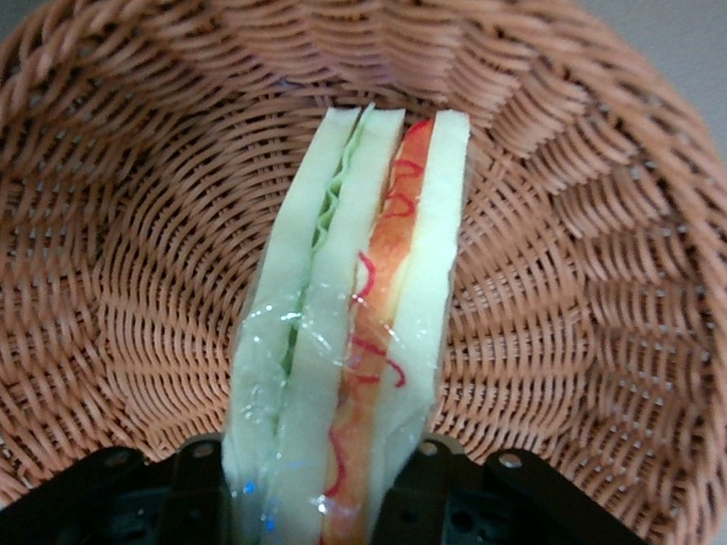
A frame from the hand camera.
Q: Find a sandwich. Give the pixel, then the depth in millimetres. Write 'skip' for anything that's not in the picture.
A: (355, 317), 122mm
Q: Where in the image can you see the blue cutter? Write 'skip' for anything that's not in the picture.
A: skip
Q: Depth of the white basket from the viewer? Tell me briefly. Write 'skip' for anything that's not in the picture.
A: skip
